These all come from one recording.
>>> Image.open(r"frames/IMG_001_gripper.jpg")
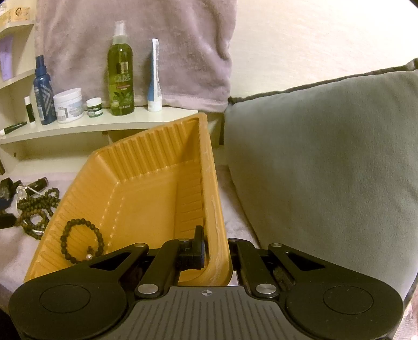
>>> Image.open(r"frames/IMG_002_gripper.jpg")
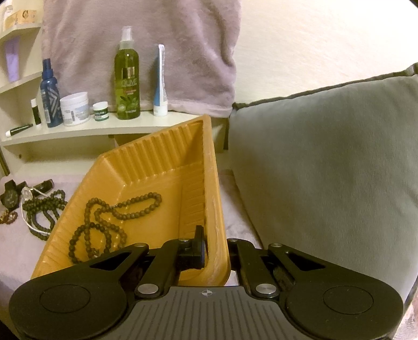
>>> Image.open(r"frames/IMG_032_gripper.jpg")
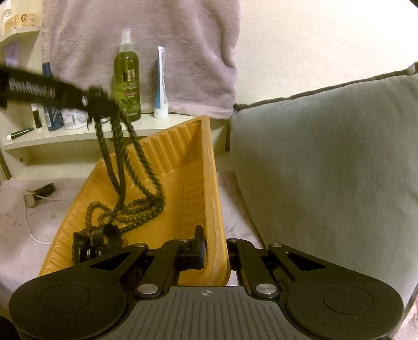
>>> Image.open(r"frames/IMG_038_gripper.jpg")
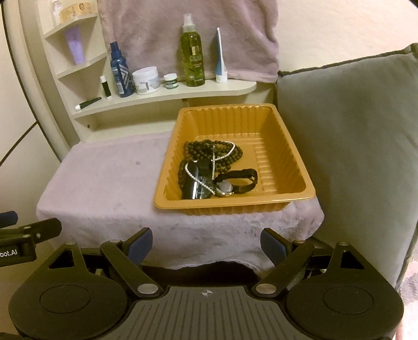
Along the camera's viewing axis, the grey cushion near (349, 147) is 24.9 cm out.
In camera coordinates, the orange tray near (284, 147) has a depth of 32.4 cm.
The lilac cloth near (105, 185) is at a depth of 36.9 cm.
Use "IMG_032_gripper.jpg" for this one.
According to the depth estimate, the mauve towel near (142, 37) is 30.1 cm from the camera.
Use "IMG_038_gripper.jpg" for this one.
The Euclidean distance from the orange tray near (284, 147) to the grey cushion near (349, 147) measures 11.4 cm.
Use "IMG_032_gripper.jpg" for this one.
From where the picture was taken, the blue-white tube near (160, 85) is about 33.0 cm away.
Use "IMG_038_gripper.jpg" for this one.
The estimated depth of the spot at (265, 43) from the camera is 39.6 cm.
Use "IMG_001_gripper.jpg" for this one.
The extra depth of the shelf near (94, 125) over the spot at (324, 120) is 13.2 cm.
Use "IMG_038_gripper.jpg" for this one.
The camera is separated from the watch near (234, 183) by 33.5 cm.
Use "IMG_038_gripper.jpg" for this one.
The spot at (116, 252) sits 7.5 cm from the camera.
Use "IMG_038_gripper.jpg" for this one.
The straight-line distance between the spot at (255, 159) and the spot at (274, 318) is 36.0 cm.
